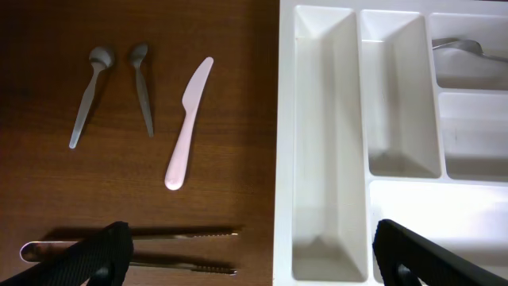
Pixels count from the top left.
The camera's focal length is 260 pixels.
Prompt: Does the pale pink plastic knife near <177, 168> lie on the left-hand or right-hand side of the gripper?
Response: Left

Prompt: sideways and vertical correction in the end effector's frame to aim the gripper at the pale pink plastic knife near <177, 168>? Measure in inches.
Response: Left by 3.5 in, then down by 3.4 in

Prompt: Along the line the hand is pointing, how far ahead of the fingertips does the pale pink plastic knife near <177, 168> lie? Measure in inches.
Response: 7.4 in

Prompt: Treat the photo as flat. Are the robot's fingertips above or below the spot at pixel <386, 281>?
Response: Above

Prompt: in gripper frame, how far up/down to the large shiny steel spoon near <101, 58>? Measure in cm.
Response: Up by 2.7 cm

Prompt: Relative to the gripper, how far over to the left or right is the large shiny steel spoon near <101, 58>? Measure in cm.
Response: Left by 19.4 cm

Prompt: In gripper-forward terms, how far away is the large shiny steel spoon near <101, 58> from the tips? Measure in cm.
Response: 26.8 cm

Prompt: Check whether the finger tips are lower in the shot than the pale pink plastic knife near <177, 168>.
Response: Yes

